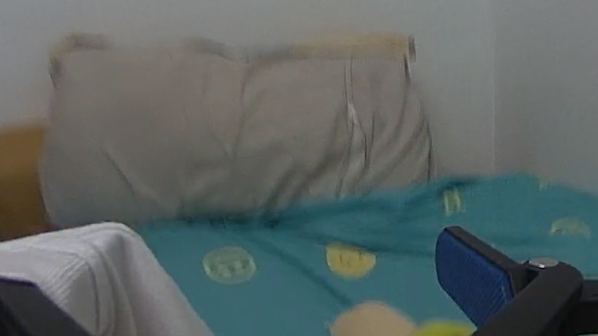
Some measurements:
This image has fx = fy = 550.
The pillow is approximately 0.303 meters in width.
Of the teal bedspread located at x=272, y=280 and the pillow, the camera is closer to the teal bedspread.
The actual length of the pillow is close to 0.703 meters.
